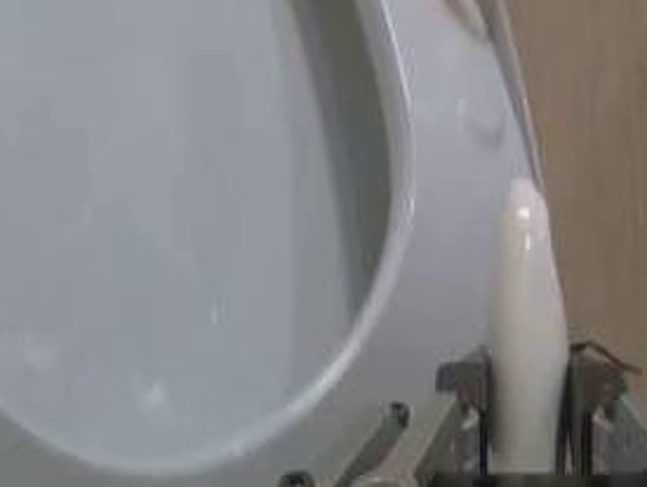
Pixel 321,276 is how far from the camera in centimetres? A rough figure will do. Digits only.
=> 36
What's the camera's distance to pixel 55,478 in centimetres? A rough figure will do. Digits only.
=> 24
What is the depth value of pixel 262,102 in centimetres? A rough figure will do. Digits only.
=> 39
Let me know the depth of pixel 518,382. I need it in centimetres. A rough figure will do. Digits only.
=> 19
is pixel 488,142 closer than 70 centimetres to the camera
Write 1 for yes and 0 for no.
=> 1
